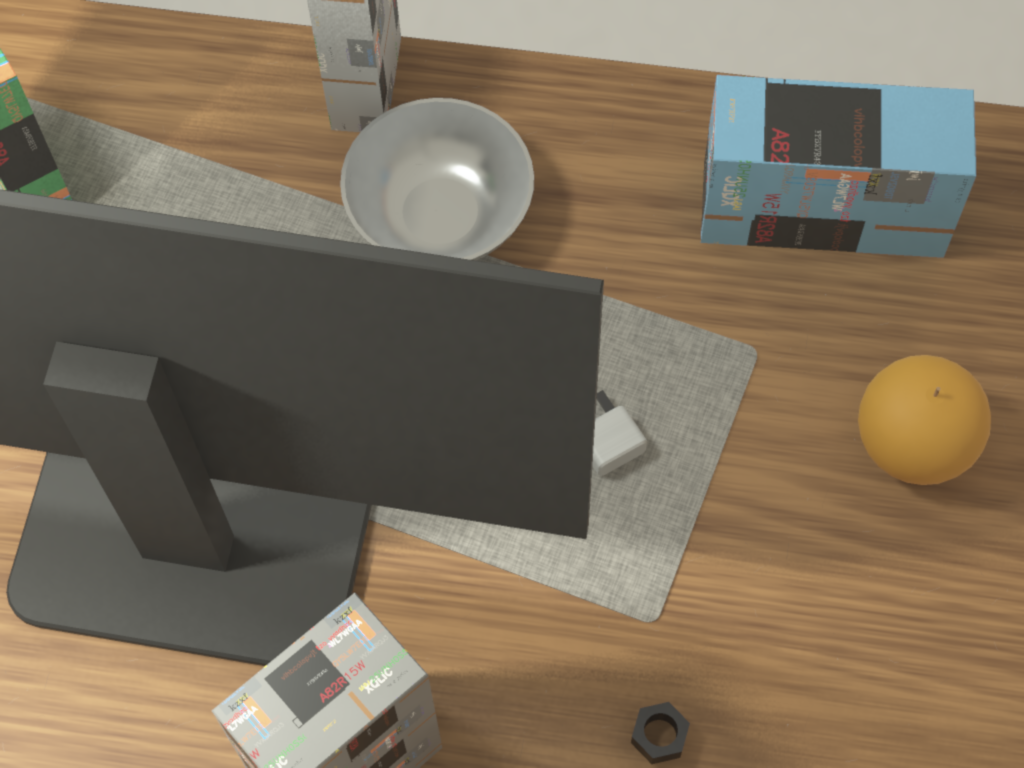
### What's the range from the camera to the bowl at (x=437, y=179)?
Around 1.36 metres.

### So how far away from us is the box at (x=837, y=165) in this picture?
The box at (x=837, y=165) sits about 1.23 metres away.

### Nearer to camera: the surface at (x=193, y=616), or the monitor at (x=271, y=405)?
the monitor at (x=271, y=405)

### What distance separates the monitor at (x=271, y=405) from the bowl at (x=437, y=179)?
About 0.37 metres.

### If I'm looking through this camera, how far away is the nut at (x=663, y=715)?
Looks like 1.19 metres.

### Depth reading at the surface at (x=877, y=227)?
1.30 metres from the camera.

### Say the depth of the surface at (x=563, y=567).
The camera is 1.24 metres from the surface at (x=563, y=567).

